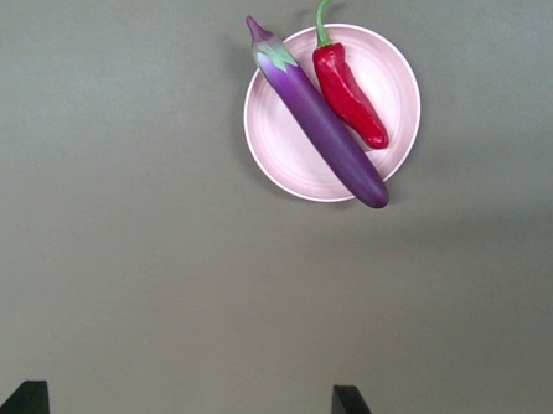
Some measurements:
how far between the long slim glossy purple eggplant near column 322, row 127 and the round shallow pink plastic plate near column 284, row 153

approx. 7.0 cm

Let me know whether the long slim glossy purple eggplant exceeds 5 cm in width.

no

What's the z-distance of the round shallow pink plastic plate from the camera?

approx. 58.3 cm

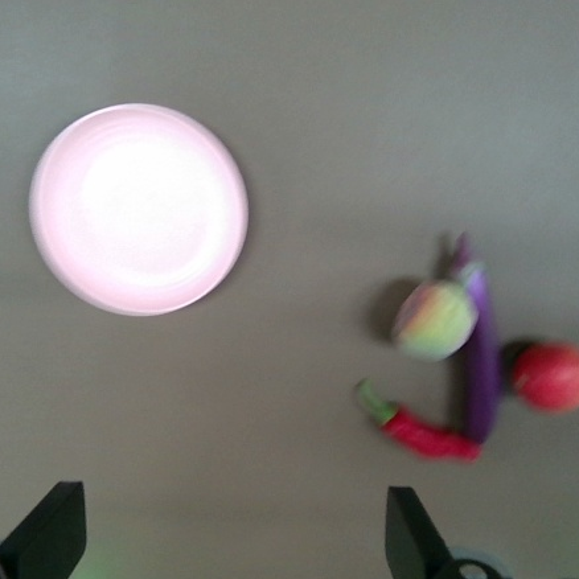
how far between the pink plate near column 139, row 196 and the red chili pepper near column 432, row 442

approx. 41.9 cm

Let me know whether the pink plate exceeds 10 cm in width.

yes

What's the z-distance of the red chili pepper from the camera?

approx. 58.7 cm

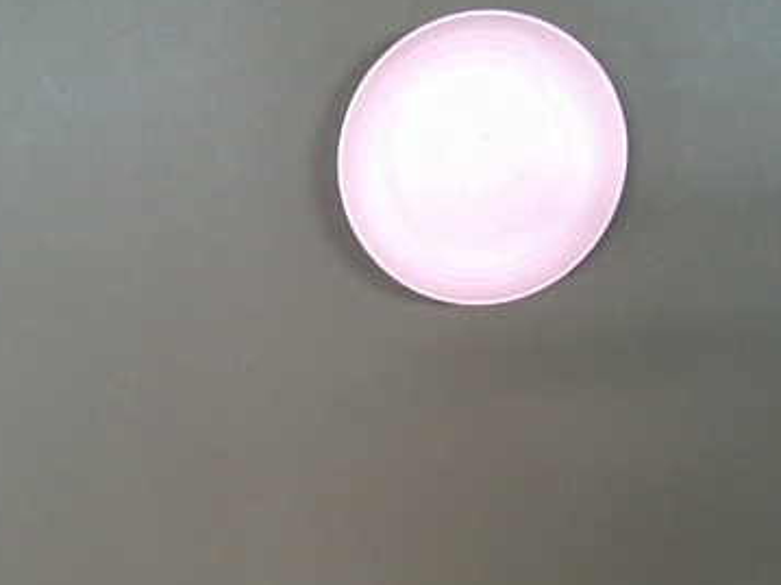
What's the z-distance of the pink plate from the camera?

approx. 59.6 cm

